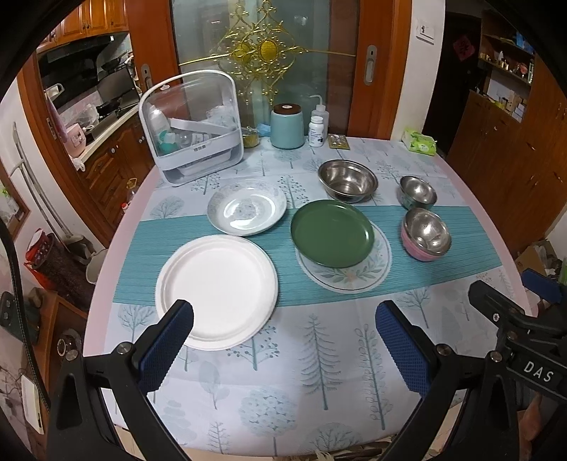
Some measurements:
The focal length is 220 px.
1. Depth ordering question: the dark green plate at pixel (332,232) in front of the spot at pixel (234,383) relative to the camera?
no
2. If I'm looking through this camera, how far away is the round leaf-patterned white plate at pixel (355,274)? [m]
0.389m
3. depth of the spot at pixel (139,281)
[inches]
15.0in
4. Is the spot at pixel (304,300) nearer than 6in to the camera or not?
no
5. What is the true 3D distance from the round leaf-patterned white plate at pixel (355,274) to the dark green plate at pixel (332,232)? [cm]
10.2cm
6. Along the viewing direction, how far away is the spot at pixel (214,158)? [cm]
55.6cm
